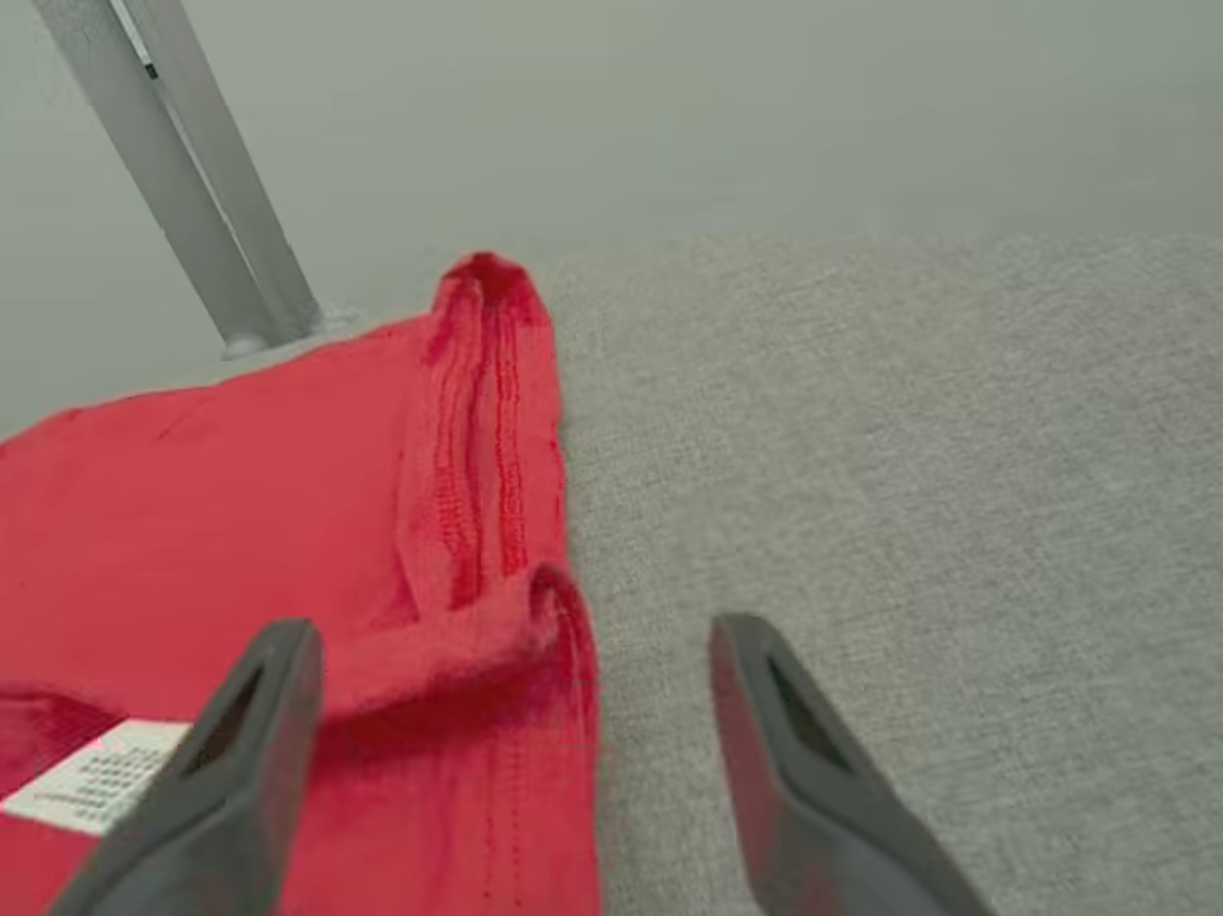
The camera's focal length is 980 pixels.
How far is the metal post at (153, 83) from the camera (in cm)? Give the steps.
True size ≈ 8.0 cm
Opposite edges: (93, 113), (206, 57)
Size in pixels = √((206 − 93)² + (113 − 57)²) = 126 px
Depth = focal length × true size ÷ size in pixels = 980 × 8.0 ÷ 126 = 62.2 cm
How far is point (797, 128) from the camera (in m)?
0.612
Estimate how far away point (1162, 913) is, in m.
0.142
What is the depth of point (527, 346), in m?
0.299
